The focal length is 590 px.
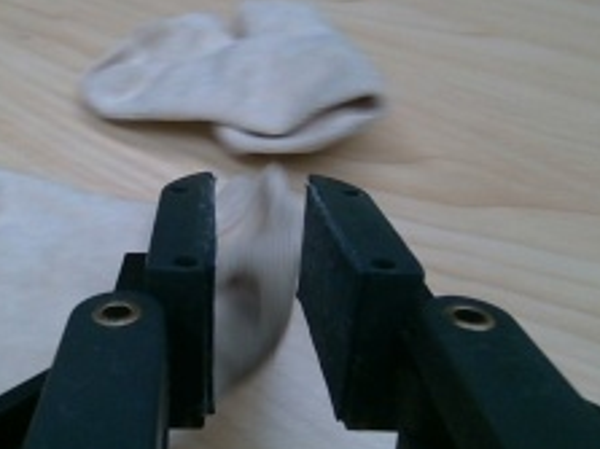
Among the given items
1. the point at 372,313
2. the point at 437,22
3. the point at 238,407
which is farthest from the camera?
the point at 437,22

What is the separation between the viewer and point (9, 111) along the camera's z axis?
8.68 inches

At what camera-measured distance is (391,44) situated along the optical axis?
0.908 ft

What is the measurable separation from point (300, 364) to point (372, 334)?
0.089m

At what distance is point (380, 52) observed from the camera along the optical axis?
271mm

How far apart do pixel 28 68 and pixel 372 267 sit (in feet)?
0.720

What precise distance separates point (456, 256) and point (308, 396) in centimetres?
7.0

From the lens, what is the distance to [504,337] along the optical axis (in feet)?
0.231

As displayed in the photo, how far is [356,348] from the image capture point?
79mm

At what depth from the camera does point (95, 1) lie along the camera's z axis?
0.281 metres

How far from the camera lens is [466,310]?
75 mm

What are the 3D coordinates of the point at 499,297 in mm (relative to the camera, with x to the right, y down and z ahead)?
(59, 22, 188)

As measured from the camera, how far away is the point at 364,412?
83 mm

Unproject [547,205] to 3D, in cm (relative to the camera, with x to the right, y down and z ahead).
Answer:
(8.4, -0.7, 21.7)

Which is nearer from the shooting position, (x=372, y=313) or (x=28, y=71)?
(x=372, y=313)

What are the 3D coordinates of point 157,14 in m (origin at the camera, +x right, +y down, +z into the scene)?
(-0.070, -0.103, 0.277)

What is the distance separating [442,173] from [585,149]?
6.0 cm

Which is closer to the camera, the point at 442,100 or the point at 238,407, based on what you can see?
the point at 238,407

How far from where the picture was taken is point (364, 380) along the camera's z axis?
0.265ft

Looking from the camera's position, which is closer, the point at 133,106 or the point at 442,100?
the point at 133,106

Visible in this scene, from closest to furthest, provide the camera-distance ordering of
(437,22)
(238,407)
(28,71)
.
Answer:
(238,407), (28,71), (437,22)

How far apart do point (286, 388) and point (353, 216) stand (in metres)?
0.082

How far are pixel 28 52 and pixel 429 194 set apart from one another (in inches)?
7.22
